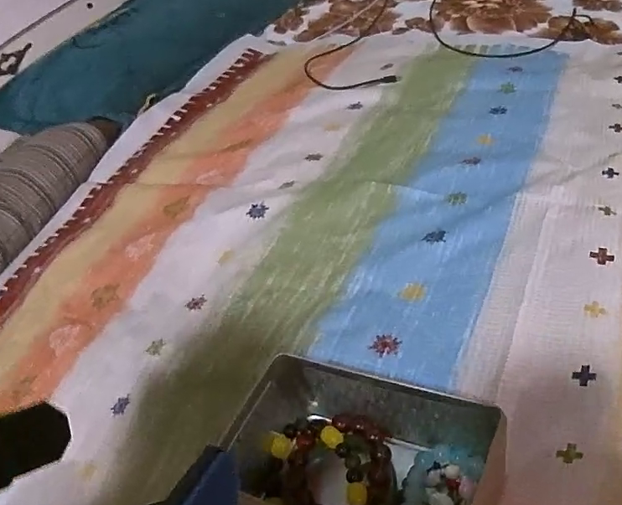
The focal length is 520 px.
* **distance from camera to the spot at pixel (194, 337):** 42.4 centimeters
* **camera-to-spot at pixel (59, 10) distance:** 100.1 centimeters
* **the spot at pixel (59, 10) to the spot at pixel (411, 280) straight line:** 108.2 centimeters
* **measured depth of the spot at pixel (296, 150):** 61.8 centimeters
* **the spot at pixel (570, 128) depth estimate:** 50.7 centimeters
